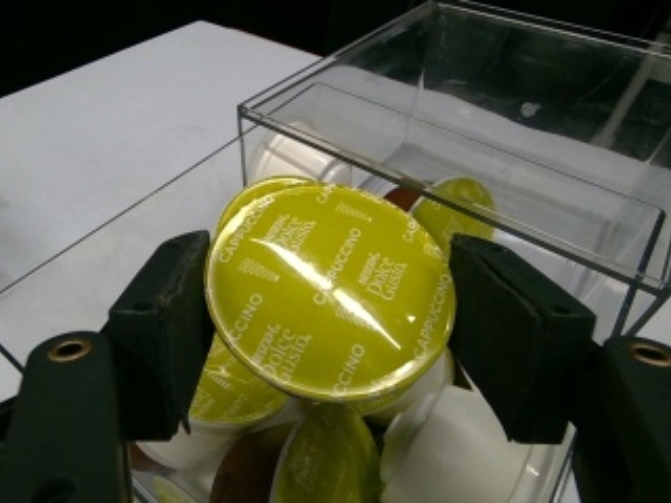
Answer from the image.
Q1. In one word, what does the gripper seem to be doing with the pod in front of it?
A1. Grasping

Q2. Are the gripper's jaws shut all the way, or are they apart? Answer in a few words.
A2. Apart, around a pod

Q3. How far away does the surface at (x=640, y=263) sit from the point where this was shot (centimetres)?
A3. 14.2 cm

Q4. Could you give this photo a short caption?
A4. Gripper holding a cappuccino pod

